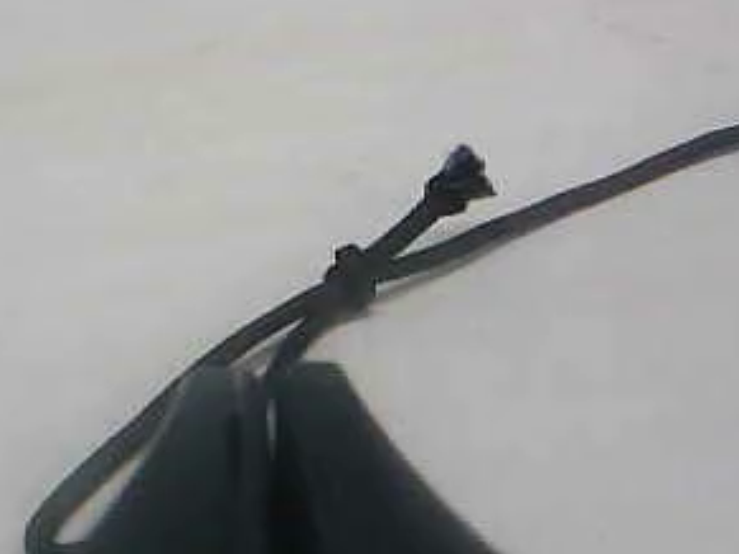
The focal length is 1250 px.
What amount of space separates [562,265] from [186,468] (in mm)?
345

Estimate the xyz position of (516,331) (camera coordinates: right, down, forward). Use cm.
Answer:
(4.6, 1.7, 40.5)

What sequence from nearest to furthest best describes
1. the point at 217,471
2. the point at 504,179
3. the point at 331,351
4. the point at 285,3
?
the point at 217,471 → the point at 331,351 → the point at 504,179 → the point at 285,3

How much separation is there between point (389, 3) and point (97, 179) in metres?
0.179

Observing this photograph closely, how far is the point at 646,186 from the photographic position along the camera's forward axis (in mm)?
461

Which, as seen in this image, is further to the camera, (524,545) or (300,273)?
(300,273)

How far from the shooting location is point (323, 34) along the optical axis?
1.862 feet

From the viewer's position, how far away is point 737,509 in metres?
0.348

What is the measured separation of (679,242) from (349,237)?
0.112m

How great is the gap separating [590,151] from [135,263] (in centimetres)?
17.6

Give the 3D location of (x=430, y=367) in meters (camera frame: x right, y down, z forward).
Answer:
(0.019, 0.028, 0.395)

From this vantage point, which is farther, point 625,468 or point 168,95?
point 168,95

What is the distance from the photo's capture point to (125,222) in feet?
1.522

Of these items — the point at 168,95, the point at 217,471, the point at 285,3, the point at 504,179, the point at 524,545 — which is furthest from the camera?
the point at 285,3

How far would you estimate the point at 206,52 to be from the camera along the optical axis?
562mm

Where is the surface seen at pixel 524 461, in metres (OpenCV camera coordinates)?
(0.043, 0.051, 0.364)

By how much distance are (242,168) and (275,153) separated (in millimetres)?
16

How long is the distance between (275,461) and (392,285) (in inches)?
12.81

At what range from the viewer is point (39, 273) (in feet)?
1.452

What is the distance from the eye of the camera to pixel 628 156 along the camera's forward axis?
477mm

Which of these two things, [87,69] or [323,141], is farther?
[87,69]

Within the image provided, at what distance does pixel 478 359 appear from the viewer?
1.300 feet

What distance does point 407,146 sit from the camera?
49.1 cm
